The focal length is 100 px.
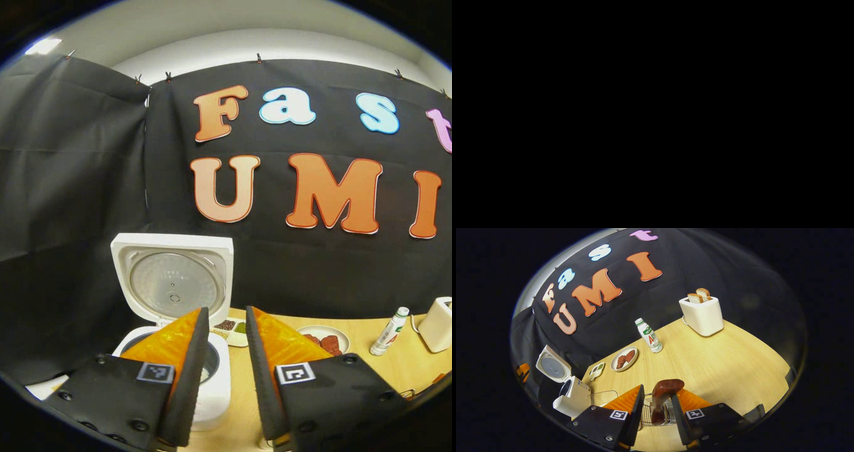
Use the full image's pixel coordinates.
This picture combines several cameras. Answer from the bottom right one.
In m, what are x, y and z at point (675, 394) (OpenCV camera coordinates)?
(0.025, 0.076, 0.111)

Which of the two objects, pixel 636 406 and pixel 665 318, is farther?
pixel 665 318

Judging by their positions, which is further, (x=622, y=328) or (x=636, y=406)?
(x=622, y=328)

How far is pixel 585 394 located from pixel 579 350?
0.71 m

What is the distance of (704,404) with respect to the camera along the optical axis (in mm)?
77

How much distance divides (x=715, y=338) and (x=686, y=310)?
19.2 cm

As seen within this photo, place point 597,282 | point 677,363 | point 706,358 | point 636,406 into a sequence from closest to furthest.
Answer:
point 636,406, point 706,358, point 677,363, point 597,282

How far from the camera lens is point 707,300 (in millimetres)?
316

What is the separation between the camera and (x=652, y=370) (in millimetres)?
403

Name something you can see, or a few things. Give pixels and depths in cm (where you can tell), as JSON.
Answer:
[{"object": "cooker", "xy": [572, 396]}, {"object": "wire chopstick holder", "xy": [655, 414]}, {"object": "wooden spoon", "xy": [663, 393], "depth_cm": 10.8}]

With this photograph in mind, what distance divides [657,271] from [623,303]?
0.36 metres

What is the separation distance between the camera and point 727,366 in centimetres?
24.0

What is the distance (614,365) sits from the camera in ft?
1.86

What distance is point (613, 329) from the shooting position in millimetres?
753

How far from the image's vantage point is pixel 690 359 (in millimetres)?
348

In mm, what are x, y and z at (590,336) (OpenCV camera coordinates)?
(-601, -58, 765)

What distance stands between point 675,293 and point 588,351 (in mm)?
1014

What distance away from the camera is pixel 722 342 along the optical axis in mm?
328
